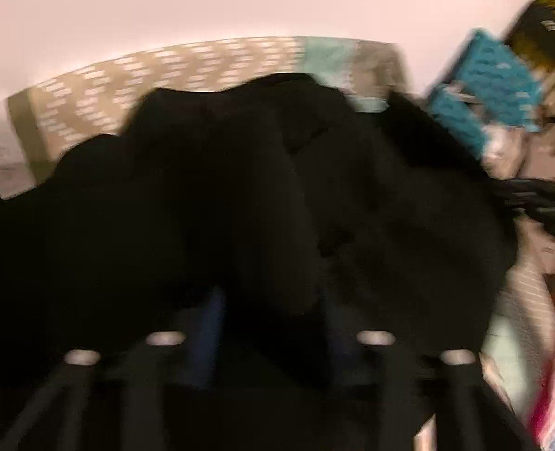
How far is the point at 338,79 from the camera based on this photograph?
0.33 metres

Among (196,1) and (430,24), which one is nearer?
(196,1)

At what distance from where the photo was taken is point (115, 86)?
0.588ft

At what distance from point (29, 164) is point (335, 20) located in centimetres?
34.8

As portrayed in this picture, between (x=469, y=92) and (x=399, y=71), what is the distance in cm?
36.7

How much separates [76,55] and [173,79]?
0.293 feet

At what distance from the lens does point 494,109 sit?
20.38 inches

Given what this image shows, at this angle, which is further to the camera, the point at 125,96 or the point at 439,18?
the point at 439,18

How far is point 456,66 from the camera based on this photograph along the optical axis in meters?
0.55

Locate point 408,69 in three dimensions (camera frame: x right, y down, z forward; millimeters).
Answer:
(260, -299, 450)

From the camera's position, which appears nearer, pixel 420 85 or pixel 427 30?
pixel 427 30

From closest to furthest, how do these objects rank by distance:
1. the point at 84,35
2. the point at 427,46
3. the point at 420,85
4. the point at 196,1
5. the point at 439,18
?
the point at 84,35 → the point at 196,1 → the point at 439,18 → the point at 427,46 → the point at 420,85

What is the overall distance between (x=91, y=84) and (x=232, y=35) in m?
0.14

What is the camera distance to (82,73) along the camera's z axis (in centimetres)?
15.7

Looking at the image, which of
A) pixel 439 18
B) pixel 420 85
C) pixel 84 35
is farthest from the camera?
pixel 420 85

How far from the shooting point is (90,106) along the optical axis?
0.17m

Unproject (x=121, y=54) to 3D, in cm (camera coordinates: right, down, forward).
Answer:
(-12.6, -13.6, 17.3)

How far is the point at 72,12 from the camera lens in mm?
116

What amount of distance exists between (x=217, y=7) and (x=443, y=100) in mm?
665

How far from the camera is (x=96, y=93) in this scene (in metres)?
0.17

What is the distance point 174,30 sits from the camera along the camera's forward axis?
18.5cm

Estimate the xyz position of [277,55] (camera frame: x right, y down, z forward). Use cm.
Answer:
(0.2, -17.3, 25.4)

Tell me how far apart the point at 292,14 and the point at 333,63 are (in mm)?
92
